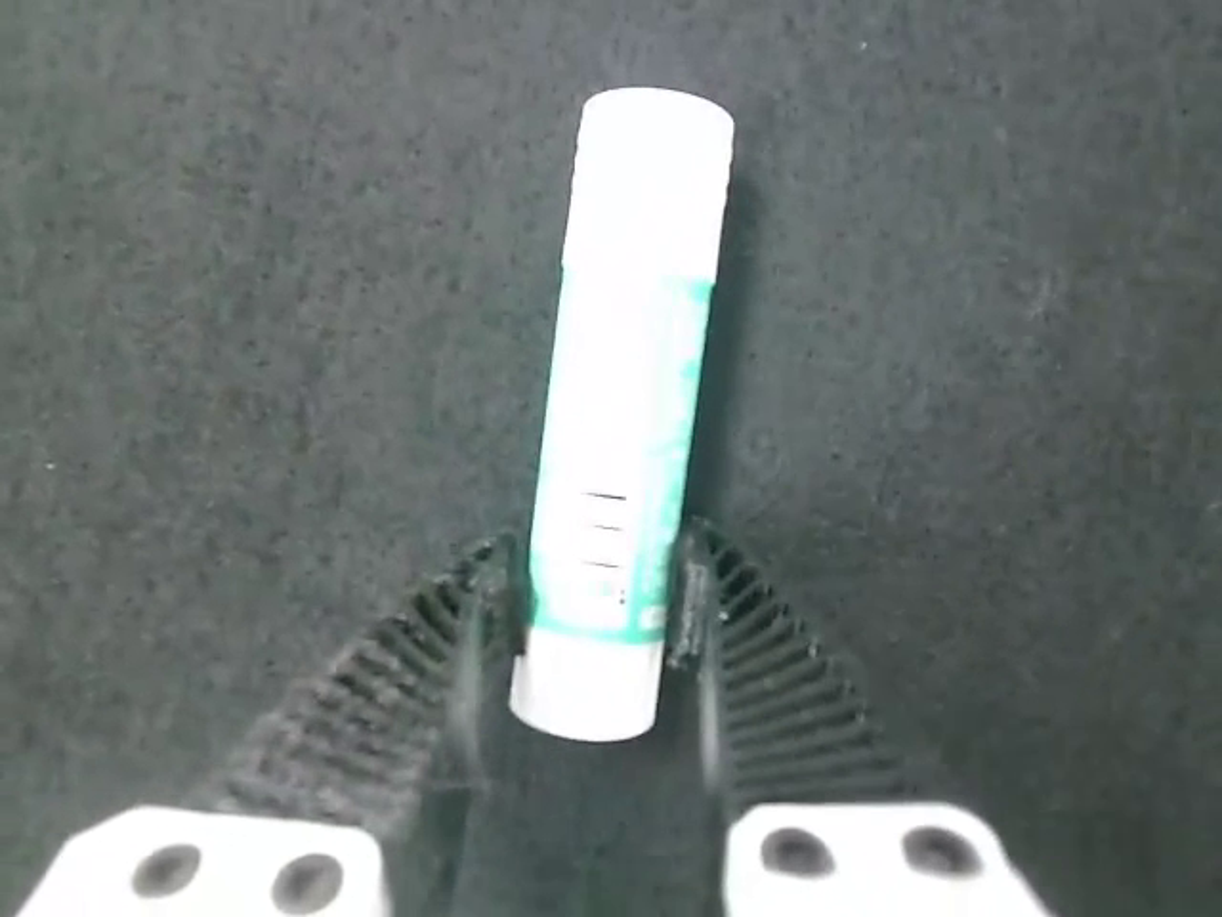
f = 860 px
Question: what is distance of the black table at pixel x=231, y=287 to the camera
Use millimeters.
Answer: 166 mm

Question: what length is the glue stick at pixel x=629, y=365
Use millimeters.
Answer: 99 mm

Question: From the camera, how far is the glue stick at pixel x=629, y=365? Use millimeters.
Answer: 134 mm

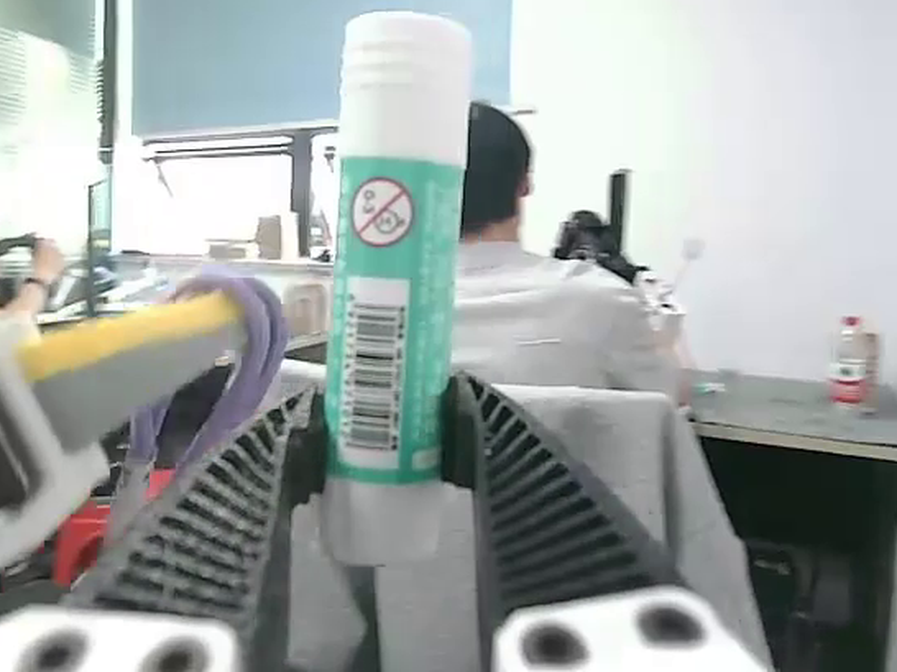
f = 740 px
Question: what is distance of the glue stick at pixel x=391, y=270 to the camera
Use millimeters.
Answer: 125 mm

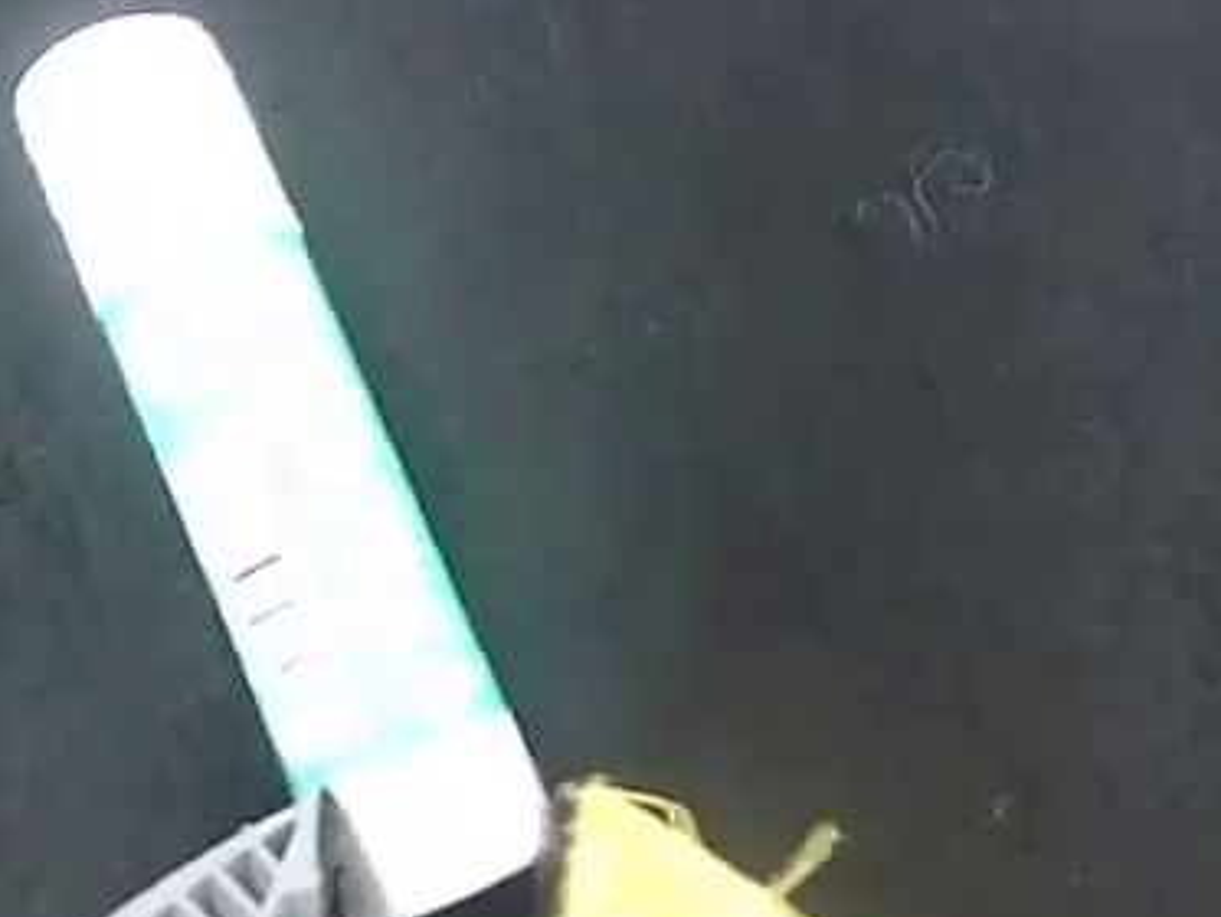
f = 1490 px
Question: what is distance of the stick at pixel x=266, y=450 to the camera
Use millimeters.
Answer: 140 mm

